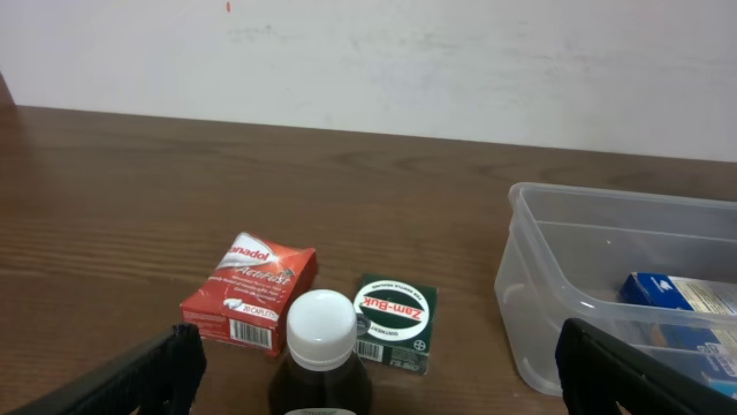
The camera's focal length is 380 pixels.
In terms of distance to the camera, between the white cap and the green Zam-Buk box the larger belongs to the green Zam-Buk box.
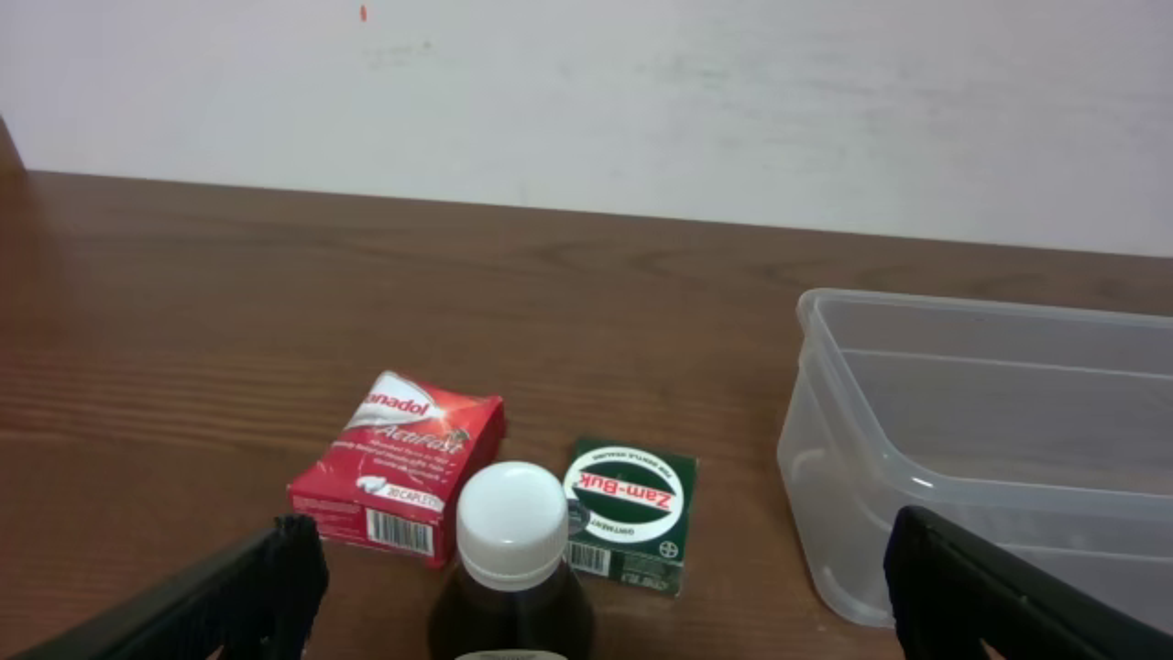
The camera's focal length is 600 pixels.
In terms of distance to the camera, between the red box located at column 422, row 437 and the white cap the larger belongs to the red box.
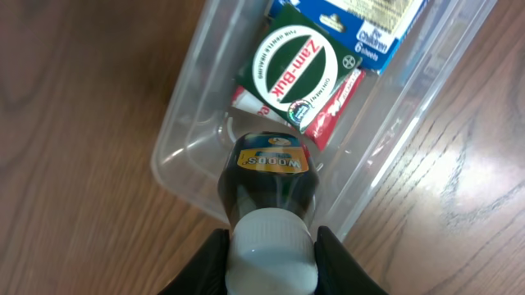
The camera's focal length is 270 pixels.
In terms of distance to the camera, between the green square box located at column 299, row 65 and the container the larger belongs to the container.
